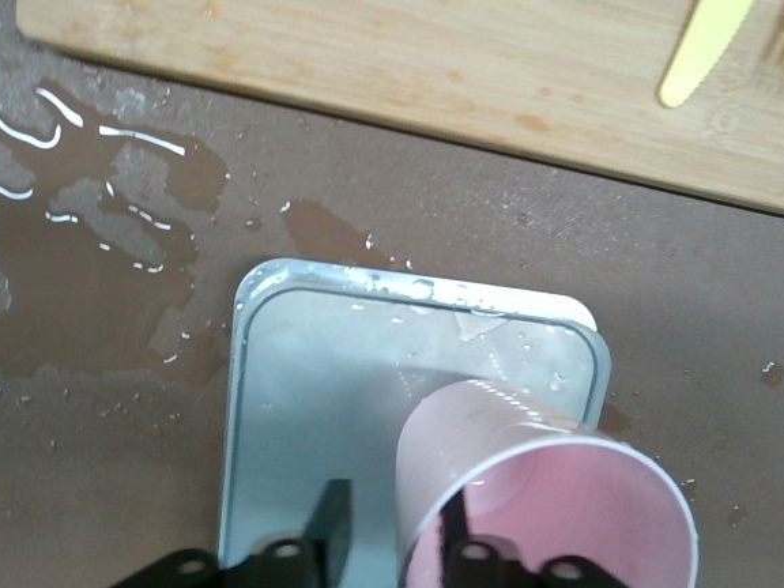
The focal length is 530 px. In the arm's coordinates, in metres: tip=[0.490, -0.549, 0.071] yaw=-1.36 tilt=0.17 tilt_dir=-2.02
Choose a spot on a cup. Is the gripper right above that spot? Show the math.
Cup: at (541, 523)
Going straight down, the gripper lands at: (394, 531)
Error right in the picture ≈ 0.055 m
Error up in the picture ≈ -0.014 m
Picture right, in the arm's axes = (cos(yaw), sin(yaw)) = (cos(-1.36), sin(-1.36)) = (0.209, -0.978)
Picture up, in the arm's axes = (-sin(yaw), cos(yaw)) = (0.978, 0.209)
Move = error right × picture right + error up × picture up = 0.055 × (0.209, -0.978) + (-0.014) × (0.978, 0.209) = (-0.002, -0.057) m
Goal = tip + move = (0.490, -0.549) + (-0.002, -0.057) = (0.488, -0.606) m
Distance to move = √((-0.002)² + (-0.057)²) = 0.057 m
Lined up (within 0.02 m)? 0.057 ≥ 0.02, so no
